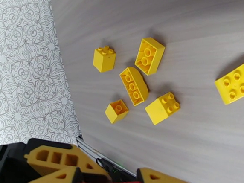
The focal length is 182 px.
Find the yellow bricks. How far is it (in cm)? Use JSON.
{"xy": [149, 55], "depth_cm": 25.6}
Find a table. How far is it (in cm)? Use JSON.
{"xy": [198, 19], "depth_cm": 19.4}
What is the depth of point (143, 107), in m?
0.33
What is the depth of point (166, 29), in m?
0.24
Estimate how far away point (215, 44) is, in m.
0.19
